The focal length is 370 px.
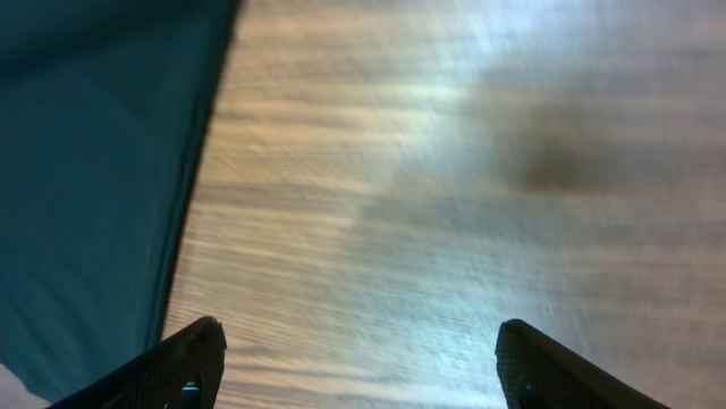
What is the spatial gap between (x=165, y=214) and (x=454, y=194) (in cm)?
15.5

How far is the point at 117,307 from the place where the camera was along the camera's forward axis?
0.237 metres

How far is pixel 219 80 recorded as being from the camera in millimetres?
168

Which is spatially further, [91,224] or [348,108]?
[91,224]

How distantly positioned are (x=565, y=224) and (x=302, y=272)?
0.116m

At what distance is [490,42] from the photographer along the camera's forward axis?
5.01 inches

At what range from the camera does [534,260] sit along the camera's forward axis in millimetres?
141

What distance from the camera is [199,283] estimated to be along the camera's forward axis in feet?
0.674

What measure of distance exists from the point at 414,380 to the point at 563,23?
0.516ft

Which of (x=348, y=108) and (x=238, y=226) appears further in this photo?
(x=238, y=226)

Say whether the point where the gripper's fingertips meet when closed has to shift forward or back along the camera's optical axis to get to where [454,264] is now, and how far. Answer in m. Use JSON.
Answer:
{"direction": "forward", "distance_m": 0.057}

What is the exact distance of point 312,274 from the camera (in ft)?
0.582

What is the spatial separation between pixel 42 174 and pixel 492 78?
26.7 cm

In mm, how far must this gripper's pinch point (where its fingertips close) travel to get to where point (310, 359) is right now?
110

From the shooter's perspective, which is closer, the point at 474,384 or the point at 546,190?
the point at 546,190

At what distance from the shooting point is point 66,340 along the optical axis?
267 millimetres

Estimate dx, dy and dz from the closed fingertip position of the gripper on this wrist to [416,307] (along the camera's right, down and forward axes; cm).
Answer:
(2.6, 1.1, 6.8)

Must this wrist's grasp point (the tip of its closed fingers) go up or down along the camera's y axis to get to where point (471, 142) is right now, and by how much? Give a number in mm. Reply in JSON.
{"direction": "up", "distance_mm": 57}

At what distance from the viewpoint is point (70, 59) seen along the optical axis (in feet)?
0.643

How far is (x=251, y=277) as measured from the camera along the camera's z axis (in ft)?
0.627

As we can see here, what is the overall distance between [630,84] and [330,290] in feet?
0.463

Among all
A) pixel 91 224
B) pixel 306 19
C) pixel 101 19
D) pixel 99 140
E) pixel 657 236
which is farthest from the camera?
pixel 91 224

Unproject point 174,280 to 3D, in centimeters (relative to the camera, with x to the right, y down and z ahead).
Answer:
(-10.7, 4.5, 21.2)

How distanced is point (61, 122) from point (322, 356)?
19.9 centimetres

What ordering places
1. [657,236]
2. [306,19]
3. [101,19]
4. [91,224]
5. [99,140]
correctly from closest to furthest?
[657,236], [306,19], [101,19], [99,140], [91,224]

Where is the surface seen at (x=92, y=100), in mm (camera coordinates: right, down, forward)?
(-145, -56, 198)

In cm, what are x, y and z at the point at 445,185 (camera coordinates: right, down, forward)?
(3.4, -0.7, 14.5)
